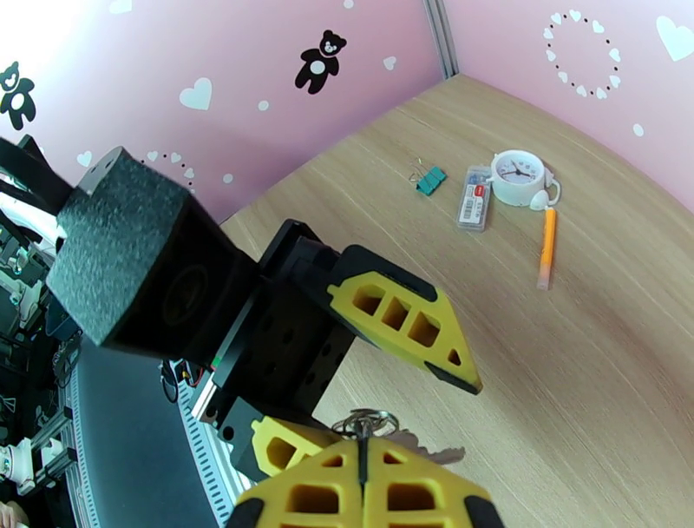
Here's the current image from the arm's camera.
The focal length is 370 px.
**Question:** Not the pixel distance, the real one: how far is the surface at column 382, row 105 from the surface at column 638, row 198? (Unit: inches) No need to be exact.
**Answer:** 24 inches

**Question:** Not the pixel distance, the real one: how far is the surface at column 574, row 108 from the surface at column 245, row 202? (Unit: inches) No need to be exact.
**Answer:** 29 inches

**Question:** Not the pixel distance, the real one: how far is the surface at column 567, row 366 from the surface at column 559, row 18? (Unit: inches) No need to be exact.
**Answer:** 22 inches

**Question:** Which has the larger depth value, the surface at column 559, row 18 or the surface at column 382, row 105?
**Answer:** The surface at column 382, row 105

